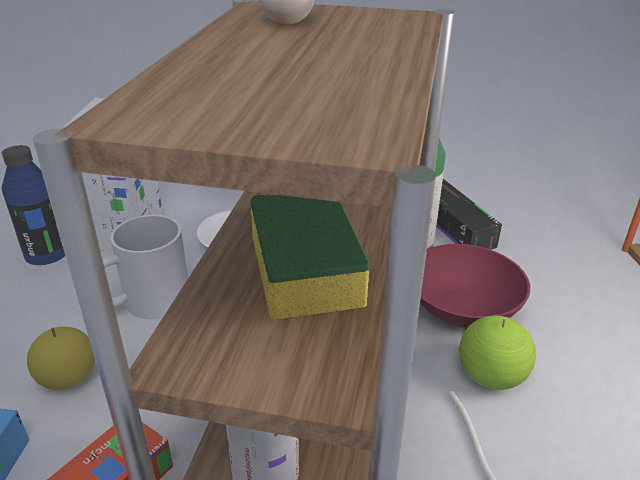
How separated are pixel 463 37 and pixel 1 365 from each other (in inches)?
54.15

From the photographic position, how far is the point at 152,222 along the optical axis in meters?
0.68

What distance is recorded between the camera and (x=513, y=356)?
54.6 cm

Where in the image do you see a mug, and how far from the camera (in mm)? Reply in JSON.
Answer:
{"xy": [148, 269], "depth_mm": 628}

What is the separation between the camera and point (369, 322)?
0.40 m

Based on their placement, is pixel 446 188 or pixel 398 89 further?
pixel 446 188

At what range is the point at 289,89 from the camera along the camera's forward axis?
315mm

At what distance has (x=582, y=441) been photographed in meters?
0.54

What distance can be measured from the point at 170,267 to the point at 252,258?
0.21m

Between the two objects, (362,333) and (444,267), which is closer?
(362,333)

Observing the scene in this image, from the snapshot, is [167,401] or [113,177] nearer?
[167,401]

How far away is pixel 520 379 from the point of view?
0.56 m

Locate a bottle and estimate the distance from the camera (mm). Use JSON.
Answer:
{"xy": [30, 207], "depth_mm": 702}

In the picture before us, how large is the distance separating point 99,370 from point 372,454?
159 millimetres

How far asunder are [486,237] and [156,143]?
579mm

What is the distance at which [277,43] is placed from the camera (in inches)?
15.08

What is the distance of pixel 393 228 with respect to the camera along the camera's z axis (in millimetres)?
248

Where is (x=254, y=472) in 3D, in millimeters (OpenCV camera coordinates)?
(-48, 170, 441)

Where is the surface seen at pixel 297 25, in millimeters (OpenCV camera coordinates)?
(-16, -149, 419)
